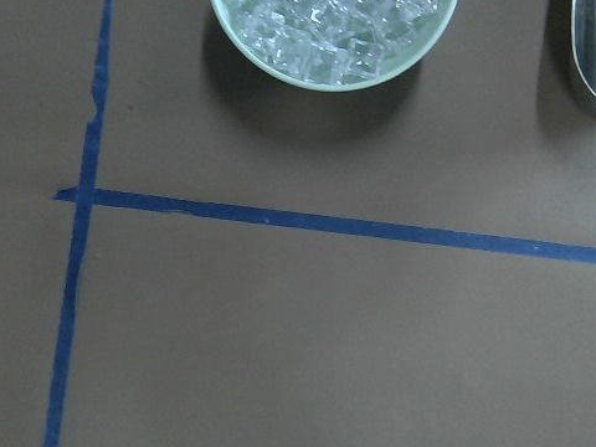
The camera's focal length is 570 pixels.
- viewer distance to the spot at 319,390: 36.0cm
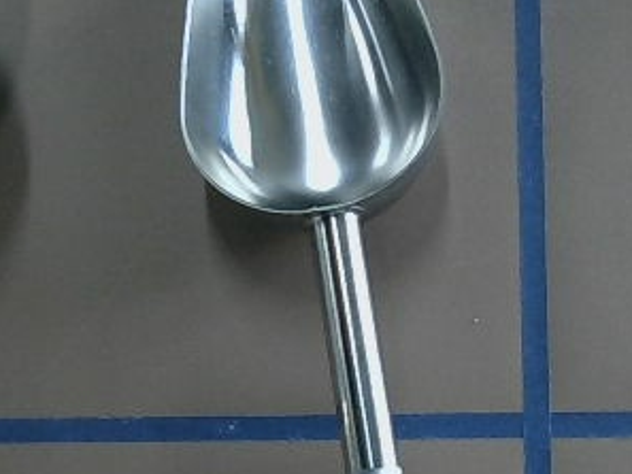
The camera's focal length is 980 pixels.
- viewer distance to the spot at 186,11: 41.8cm
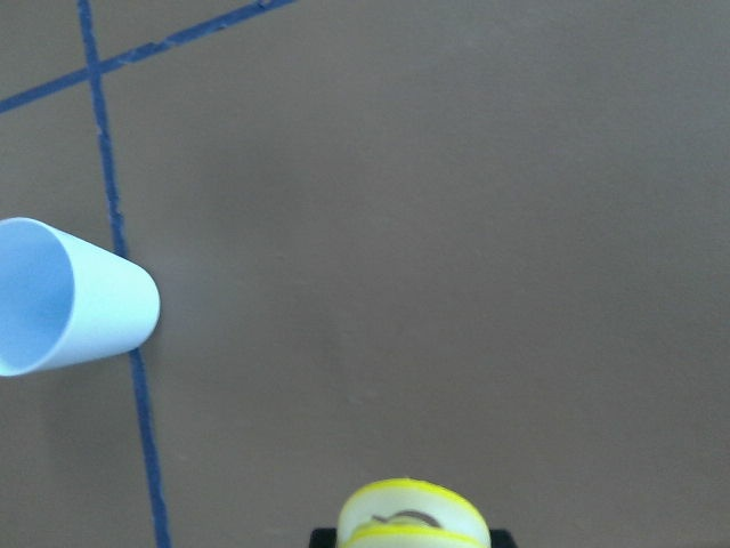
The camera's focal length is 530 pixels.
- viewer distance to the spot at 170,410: 32.0cm
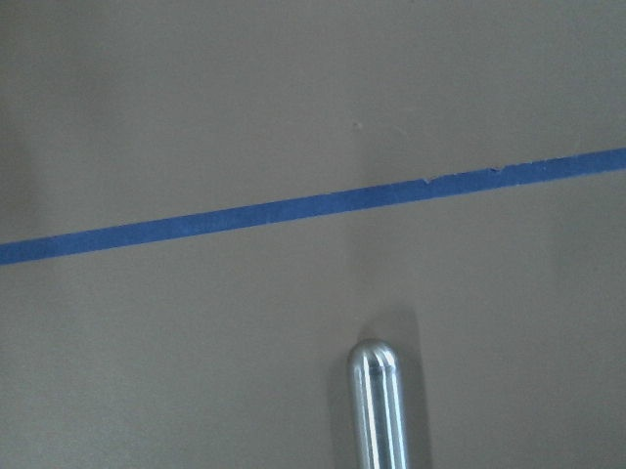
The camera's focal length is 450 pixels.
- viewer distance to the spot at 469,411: 22.3cm
